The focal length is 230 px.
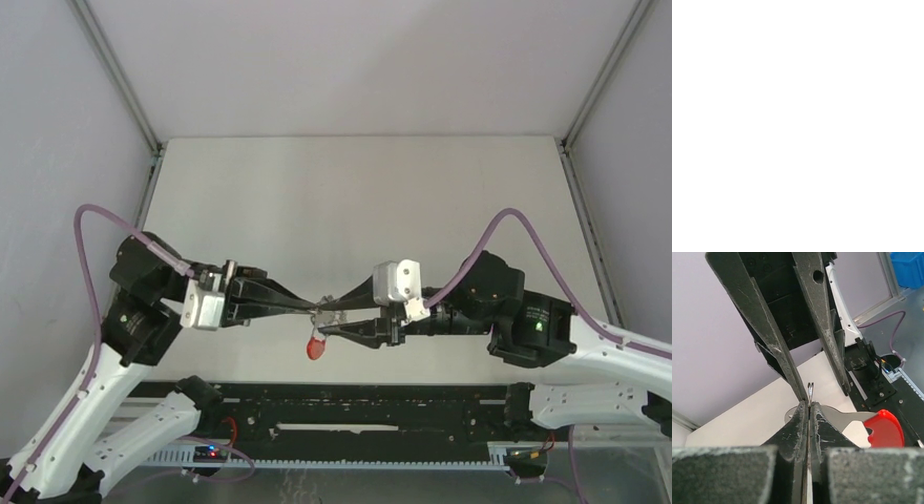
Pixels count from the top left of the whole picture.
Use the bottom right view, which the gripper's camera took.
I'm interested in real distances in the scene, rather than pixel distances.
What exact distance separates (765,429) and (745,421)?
0.121 meters

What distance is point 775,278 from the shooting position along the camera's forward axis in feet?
0.572

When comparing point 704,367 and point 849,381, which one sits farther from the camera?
point 704,367

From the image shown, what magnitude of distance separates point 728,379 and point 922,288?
0.813 meters

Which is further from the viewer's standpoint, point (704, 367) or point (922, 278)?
point (704, 367)

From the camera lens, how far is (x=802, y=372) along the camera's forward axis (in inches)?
33.32

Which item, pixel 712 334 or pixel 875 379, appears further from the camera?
pixel 712 334

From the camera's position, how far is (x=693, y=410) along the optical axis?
1016 millimetres

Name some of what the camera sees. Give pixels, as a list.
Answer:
- keyring plate [845,420]
- red band [884,428]
- small wire clip [811,390]

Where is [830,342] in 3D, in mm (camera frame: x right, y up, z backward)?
(22, 24, -150)

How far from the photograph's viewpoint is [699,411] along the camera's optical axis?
102.4cm

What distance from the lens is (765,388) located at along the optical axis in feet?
2.997

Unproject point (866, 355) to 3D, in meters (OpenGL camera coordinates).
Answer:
(0.167, 0.055, -0.544)

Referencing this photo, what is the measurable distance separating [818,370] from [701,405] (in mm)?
554

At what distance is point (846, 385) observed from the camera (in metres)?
0.151

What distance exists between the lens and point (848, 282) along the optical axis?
0.778 m

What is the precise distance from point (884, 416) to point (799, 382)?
0.217ft

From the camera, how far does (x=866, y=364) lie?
557 mm
